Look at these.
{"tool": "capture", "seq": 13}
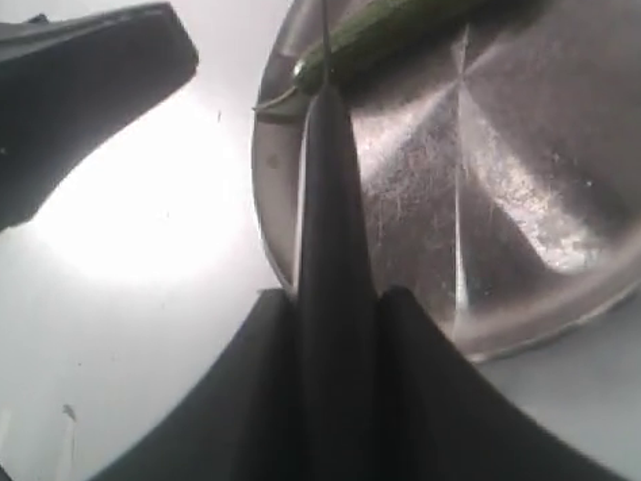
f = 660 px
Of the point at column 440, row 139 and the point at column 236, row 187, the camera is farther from the point at column 236, row 187.
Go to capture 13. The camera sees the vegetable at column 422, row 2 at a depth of 0.315 metres.
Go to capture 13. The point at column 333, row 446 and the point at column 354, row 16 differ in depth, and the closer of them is the point at column 333, row 446.
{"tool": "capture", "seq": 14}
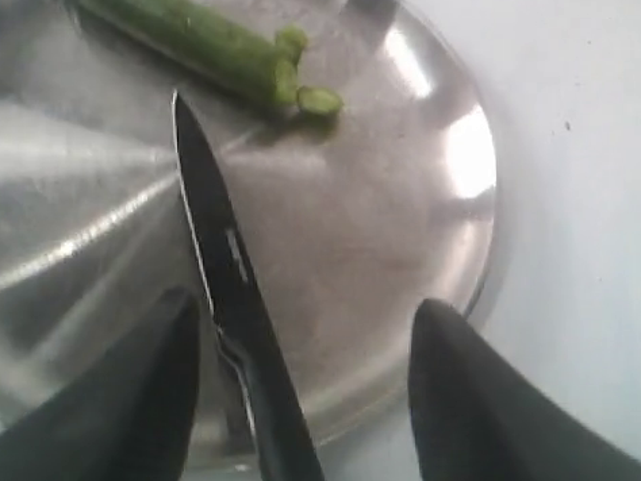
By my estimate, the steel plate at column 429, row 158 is 0.316 metres from the camera.
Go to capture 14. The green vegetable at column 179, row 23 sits 0.310 metres from the camera.
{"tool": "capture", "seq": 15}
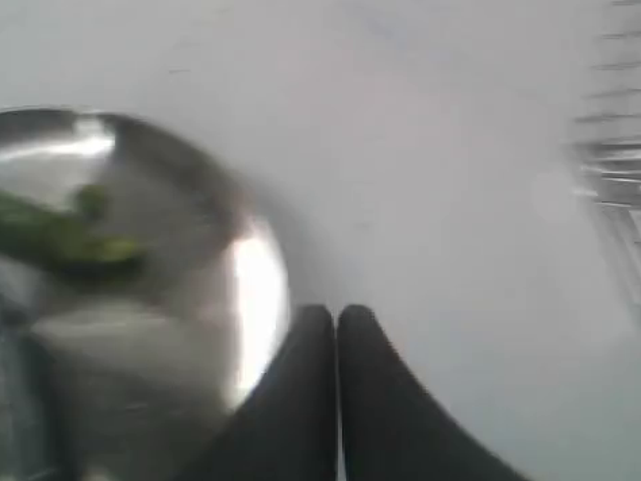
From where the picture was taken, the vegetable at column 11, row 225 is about 0.336 metres away.
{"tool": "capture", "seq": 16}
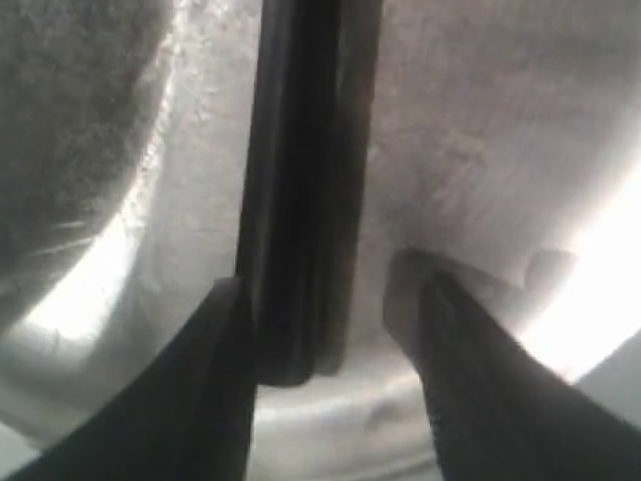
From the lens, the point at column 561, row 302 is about 0.160 metres away.
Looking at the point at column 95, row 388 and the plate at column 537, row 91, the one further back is the point at column 95, row 388.
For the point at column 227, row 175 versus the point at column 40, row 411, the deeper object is the point at column 40, row 411.
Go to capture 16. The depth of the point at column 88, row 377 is 0.191 metres.
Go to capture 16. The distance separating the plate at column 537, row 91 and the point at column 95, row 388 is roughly 0.141 metres.
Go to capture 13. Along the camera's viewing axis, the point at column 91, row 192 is 0.593 metres out.
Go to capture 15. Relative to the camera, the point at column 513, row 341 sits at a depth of 0.323 metres.
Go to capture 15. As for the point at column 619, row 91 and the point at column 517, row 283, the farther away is the point at column 619, row 91.
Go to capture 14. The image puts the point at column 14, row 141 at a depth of 0.302 metres.
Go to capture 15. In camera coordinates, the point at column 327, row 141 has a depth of 0.396 metres.
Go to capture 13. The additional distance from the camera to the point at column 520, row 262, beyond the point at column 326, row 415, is 0.178 metres.
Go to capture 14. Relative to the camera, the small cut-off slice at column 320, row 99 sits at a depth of 0.313 metres.
